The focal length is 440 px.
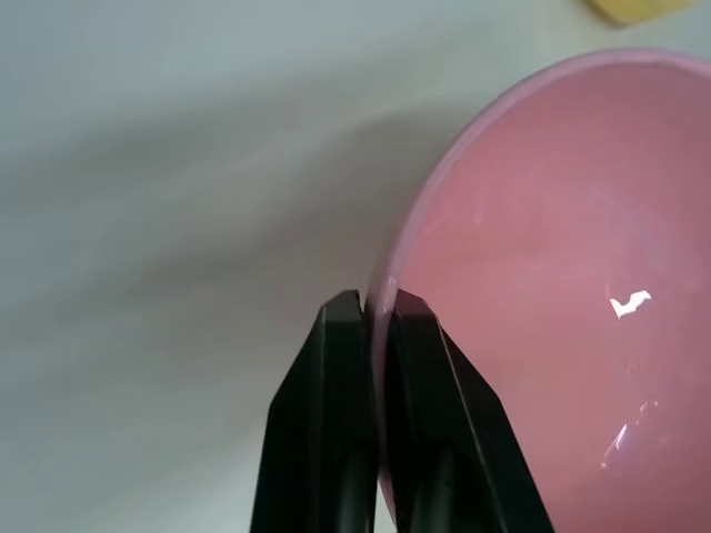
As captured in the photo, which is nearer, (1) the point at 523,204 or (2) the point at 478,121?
(2) the point at 478,121

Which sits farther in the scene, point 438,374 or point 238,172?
point 238,172

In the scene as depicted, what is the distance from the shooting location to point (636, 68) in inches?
3.35

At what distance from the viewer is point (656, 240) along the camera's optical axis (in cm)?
14.2

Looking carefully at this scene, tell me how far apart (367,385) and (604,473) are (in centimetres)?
12.9

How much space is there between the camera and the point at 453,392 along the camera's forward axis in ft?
0.211

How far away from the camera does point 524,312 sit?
0.460ft

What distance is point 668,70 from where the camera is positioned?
88mm

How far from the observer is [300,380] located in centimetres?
6.7

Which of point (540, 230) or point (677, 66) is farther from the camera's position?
point (540, 230)

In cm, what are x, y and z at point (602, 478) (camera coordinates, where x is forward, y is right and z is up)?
(14.5, 8.5, -7.1)

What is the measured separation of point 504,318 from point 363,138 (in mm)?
88

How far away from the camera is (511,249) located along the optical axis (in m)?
0.132

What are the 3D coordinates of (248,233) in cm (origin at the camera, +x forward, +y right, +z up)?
(15.5, -3.6, 1.1)

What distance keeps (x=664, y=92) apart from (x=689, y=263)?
0.074 metres

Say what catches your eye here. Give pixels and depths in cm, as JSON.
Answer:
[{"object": "bowl", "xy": [544, 301], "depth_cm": 14.2}]

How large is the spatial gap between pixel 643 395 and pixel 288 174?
0.149 metres

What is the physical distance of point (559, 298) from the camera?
0.143m
